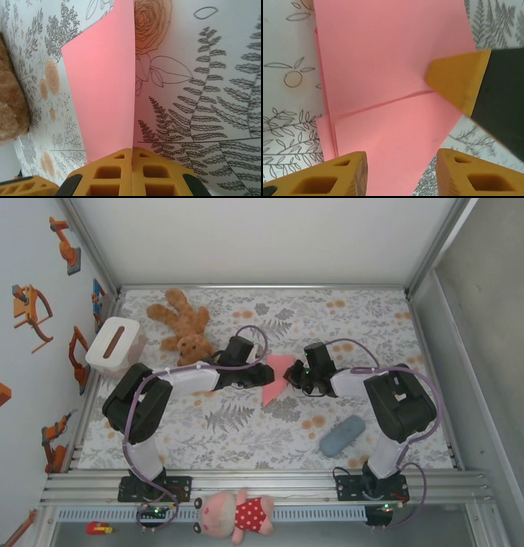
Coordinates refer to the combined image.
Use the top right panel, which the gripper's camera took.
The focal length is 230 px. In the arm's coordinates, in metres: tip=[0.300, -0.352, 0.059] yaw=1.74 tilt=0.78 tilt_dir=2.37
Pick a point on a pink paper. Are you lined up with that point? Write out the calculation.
Pink paper: at (388, 23)
Spot straight below the gripper: (354, 139)
Gap right in the image ≈ 0.023 m
Gap up in the image ≈ 0.066 m
Image right, in the arm's axes = (cos(yaw), sin(yaw)) = (cos(1.74), sin(1.74)) = (-0.168, 0.986)
Image up, in the arm's axes = (-sin(yaw), cos(yaw)) = (-0.986, -0.168)
Move = gap right × image right + gap up × image up = 0.023 × (-0.168, 0.986) + 0.066 × (-0.986, -0.168) = (-0.069, 0.012) m
Goal = tip + move = (0.300, -0.352) + (-0.069, 0.012) = (0.231, -0.340) m
Length of the move = √((-0.069)² + 0.012²) = 0.070 m
Lined up (within 0.02 m)? 0.070 ≥ 0.02, so no
